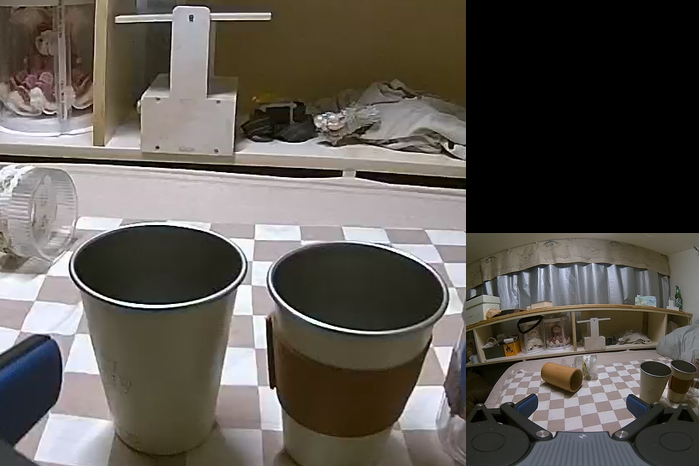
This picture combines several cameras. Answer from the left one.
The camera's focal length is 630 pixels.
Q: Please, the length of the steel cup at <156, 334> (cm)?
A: Estimated 11.6 centimeters.
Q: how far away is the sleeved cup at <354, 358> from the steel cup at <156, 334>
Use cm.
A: That's roughly 8.5 centimeters.
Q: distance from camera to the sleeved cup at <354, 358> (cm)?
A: Somewhere near 25.3 centimeters.
